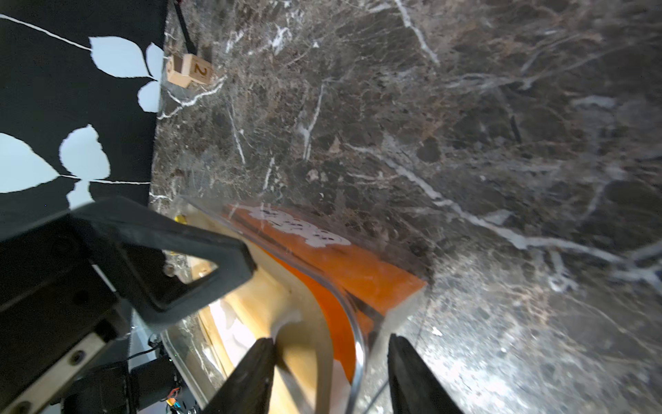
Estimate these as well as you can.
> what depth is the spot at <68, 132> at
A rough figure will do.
46 centimeters or so.
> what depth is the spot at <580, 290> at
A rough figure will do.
12 centimeters or so.
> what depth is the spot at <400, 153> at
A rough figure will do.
18 centimeters or so.
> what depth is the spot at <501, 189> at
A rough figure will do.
14 centimeters or so.
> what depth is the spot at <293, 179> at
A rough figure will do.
25 centimeters or so.
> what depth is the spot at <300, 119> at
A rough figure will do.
25 centimeters or so.
